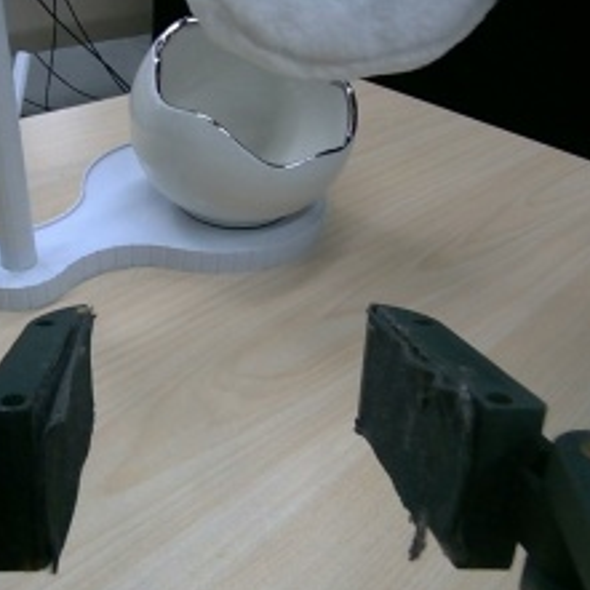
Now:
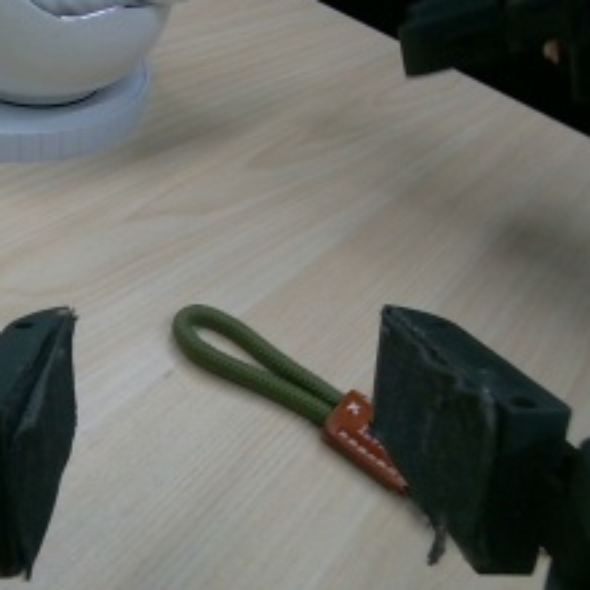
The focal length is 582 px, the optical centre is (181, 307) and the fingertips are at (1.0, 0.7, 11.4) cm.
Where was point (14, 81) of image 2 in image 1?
[225, 209]
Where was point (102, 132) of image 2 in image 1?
[295, 245]
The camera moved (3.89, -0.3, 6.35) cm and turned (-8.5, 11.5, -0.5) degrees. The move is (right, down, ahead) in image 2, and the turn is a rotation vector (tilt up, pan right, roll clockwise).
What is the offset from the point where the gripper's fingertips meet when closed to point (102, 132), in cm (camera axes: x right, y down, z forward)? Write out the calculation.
Same point in image 1: (295, 245)
Lens distortion: small
Without the rotation = (295, 245) rotated by (8.5, -11.5, 0.5) degrees = (179, 158)
Disparity in x = 179 - 102 = 77 px
Pixels from centre = 179 - 181 = -2 px
Depth = (focal length · move right - pixels from centre · move ahead) / disparity = (582 · 3.89 - (-2) · 6.35) / 77 = (2263.98 - (-12.7)) / 77 = 2276.68 / 77 = 29.6 cm
Right of the camera = (x - centre x) · depth / focal length = (102 - 181) · 29.6 / 582 = -4.0 cm
Down from the camera = (y - centre y) · depth / focal length = (132 - 307) · 29.6 / 582 = -8.9 cm
Offset = (right, down, depth) - fingertips = (-4.0, -8.9, 29.6) - (1.0, 0.7, 11.4) = (-5.0, -9.6, 18.2) cm
Between the fingers? no
